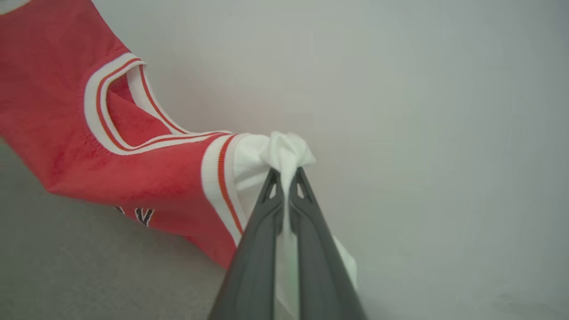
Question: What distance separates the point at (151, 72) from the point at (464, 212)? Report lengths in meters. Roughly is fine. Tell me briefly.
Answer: About 0.55 m apart.

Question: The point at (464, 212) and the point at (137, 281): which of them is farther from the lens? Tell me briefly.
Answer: It would be the point at (464, 212).

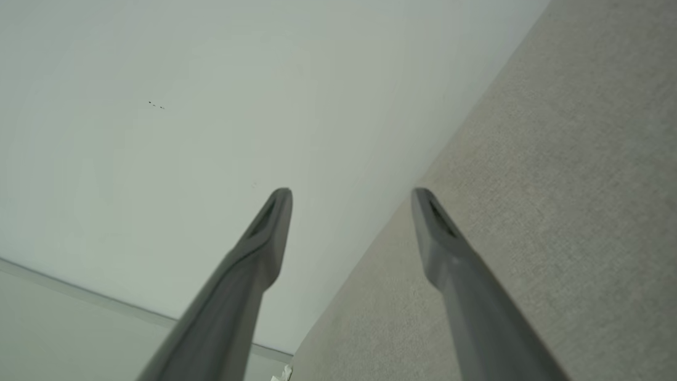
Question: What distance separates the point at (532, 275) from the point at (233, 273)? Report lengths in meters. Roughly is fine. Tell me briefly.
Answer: About 0.21 m apart.

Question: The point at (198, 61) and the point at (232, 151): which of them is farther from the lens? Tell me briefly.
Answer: It would be the point at (232, 151).

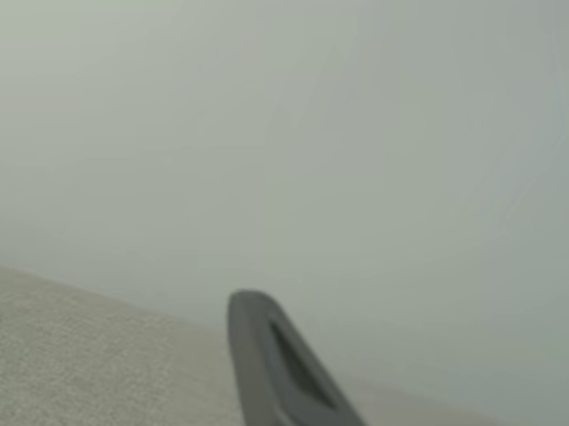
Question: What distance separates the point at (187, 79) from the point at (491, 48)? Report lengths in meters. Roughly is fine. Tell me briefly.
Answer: About 0.21 m apart.

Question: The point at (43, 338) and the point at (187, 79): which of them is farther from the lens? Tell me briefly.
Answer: It would be the point at (187, 79).

